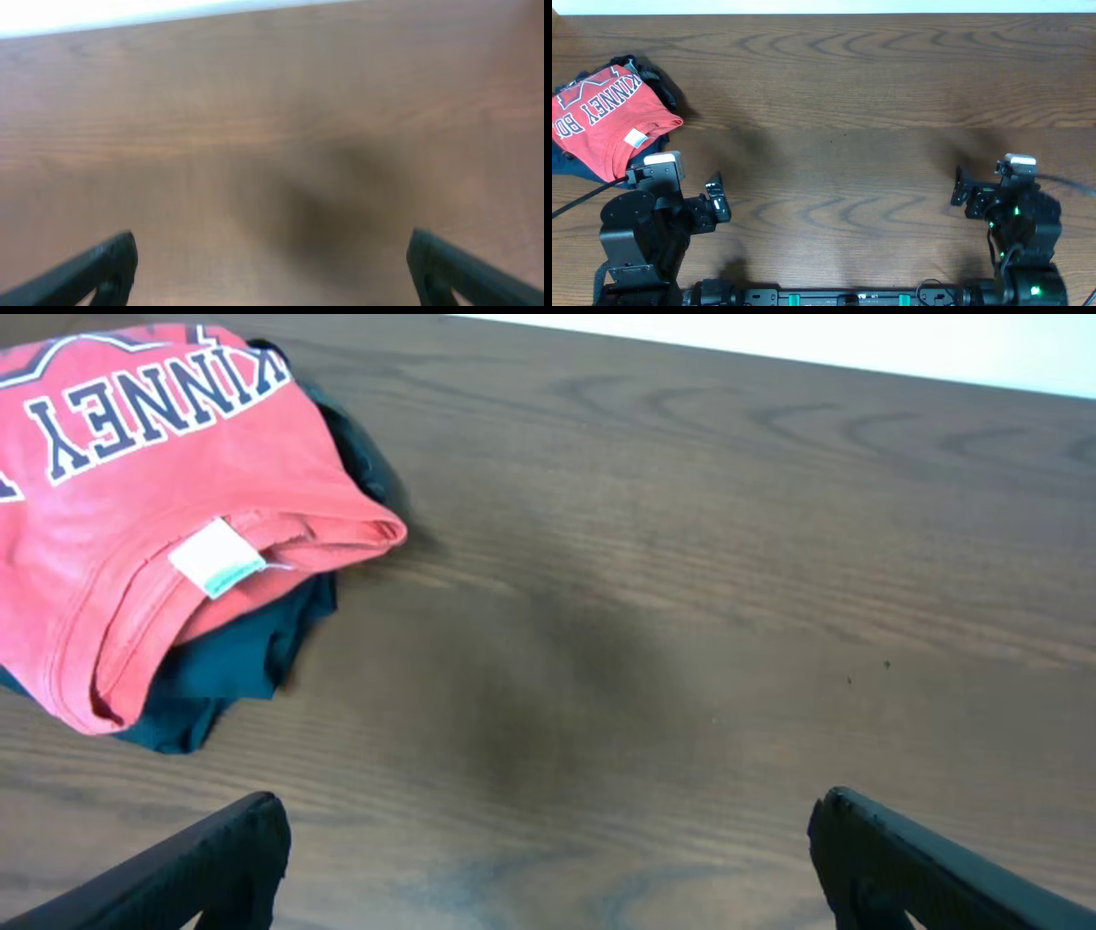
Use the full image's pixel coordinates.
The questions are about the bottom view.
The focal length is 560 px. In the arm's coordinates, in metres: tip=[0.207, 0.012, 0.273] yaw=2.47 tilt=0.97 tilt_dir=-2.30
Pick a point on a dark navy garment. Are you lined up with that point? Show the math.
Dark navy garment: pixel (240, 656)
Spot straight below the gripper: (513, 899)
Gap right in the image ~ -0.176 m
Gap up in the image ~ 0.132 m
Image right, in the arm's axes = (cos(yaw), sin(yaw)) = (cos(2.47), sin(2.47)) = (-0.783, 0.622)
Image up, in the arm's axes = (-sin(yaw), cos(yaw)) = (-0.622, -0.783)
Move = gap right * image right + gap up * image up = -0.176 * (-0.783, 0.622) + 0.132 * (-0.622, -0.783) = (0.056, -0.213) m
Goal = tip + move = (0.207, 0.012) + (0.056, -0.213) = (0.263, -0.201) m
Length of the move = sqrt(0.056**2 + (-0.213)**2) = 0.220 m
Lined up (within 0.02 m)? 0.220 >= 0.02, so no
